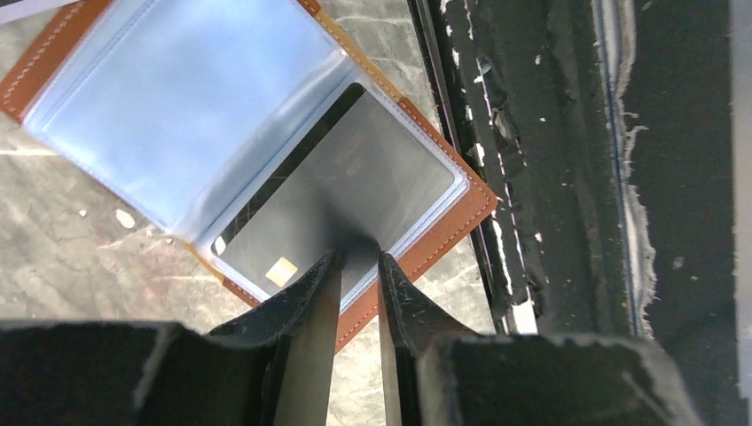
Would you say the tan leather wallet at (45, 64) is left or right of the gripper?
Left, judging by the image.
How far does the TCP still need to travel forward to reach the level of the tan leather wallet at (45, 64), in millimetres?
38 millimetres in the pointing direction.
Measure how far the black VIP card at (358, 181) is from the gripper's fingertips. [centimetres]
About 3.0 centimetres.
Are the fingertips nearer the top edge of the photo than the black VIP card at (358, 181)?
No.
